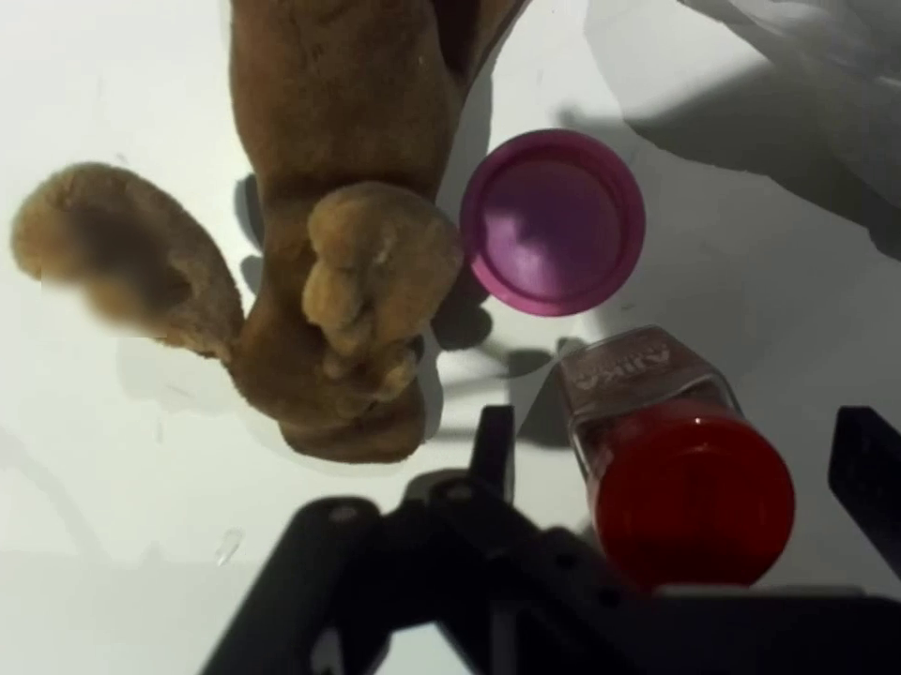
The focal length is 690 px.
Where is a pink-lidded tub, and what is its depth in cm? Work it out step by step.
Position in the image: (554, 221)
Edges: (538, 131), (568, 315)
Apparent size = √((568 - 538)² + (315 - 131)²) = 186 px
Real size ≈ 5.0 cm
Depth = focal length · real size / apparent size = 690 · 5.0 / 186 = 18.5 cm
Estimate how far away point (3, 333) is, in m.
0.236
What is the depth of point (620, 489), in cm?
14.0
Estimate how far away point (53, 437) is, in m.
0.238
